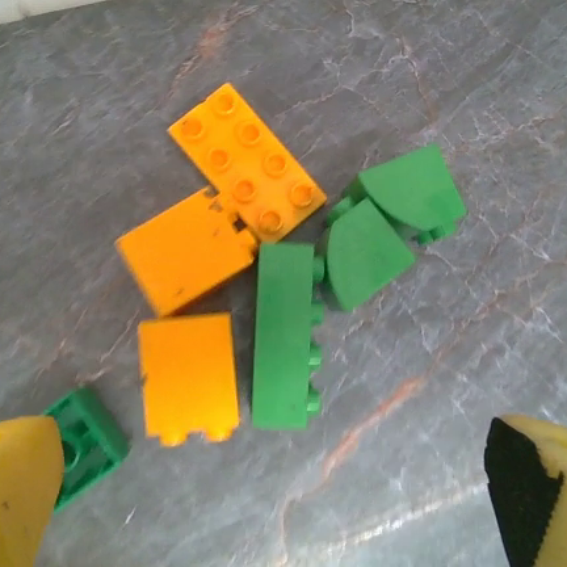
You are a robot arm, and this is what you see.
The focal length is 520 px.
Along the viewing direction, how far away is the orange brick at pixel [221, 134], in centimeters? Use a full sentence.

The estimated depth of the orange brick at pixel [221, 134] from the camera is 20.7 centimeters.

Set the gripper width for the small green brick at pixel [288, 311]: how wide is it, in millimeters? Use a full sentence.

A gripper closing on the small green brick at pixel [288, 311] needs an opening of about 19 millimeters.

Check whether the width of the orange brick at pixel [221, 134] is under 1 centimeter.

no

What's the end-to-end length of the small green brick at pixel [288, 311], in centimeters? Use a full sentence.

The real-world length of the small green brick at pixel [288, 311] comes to approximately 6.3 centimeters.

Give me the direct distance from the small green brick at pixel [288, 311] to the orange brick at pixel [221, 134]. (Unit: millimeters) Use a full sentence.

Taking depth into account, the small green brick at pixel [288, 311] and the orange brick at pixel [221, 134] are 78 millimeters apart.

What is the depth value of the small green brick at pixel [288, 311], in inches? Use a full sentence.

The z-distance from the camera to the small green brick at pixel [288, 311] is 7.1 inches.

